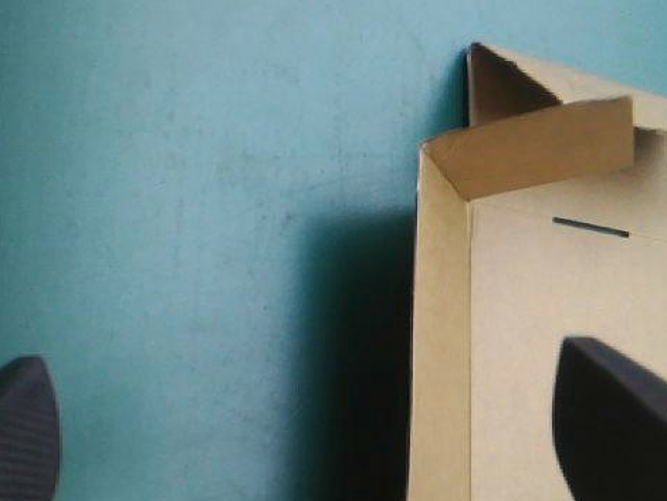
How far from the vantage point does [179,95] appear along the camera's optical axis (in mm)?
350

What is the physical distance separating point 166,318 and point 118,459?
0.063 m

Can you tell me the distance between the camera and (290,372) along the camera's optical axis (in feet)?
1.132

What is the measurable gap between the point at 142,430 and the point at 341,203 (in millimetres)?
151

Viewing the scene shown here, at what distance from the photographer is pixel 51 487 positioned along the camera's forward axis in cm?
11.6

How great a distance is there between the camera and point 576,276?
0.429 m

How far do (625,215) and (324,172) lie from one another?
20.5 centimetres

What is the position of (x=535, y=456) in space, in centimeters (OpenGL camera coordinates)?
(10.8, -11.0, -39.1)

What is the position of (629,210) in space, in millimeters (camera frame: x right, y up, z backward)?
(187, 26, -457)

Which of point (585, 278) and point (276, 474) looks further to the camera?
point (585, 278)

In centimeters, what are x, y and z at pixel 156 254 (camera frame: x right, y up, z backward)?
(-8.4, -0.2, -32.9)

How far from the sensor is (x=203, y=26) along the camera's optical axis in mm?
364

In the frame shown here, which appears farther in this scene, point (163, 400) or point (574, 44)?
point (574, 44)

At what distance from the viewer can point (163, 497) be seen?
0.309 m

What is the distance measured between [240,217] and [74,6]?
133 millimetres

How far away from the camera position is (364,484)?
0.349 metres

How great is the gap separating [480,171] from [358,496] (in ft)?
0.551

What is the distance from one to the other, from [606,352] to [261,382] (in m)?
0.243

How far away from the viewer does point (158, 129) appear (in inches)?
13.46

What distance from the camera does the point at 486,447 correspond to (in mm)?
380

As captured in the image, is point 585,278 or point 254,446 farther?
point 585,278
